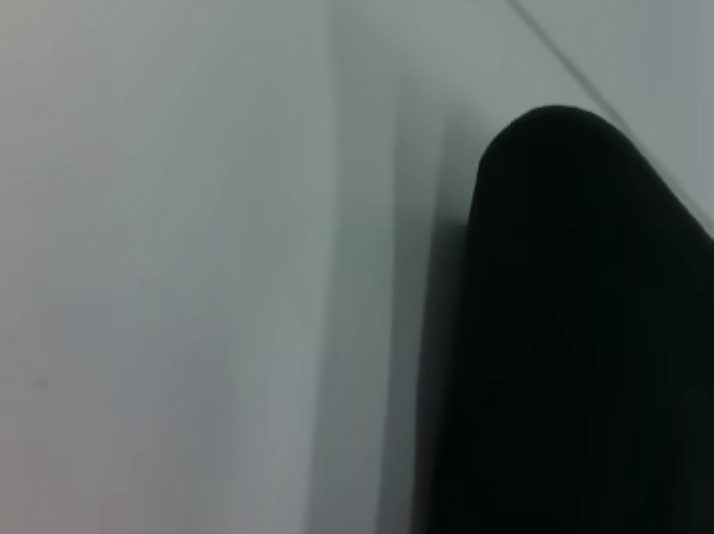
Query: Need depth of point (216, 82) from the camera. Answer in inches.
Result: 8.9 inches
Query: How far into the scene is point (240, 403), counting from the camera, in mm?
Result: 209 millimeters
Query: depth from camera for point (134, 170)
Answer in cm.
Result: 20.1 centimeters
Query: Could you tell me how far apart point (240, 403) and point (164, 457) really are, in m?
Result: 0.021 meters
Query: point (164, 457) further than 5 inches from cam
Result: yep
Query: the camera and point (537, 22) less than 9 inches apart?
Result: nope
